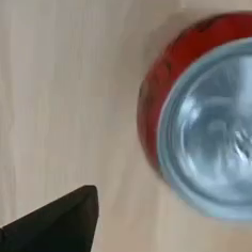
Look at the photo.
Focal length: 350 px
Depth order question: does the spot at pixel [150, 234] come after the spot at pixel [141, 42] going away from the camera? yes
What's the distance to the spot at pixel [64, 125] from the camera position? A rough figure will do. 227 mm
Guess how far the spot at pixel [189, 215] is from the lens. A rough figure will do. 238 mm
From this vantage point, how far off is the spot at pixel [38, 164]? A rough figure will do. 237 mm
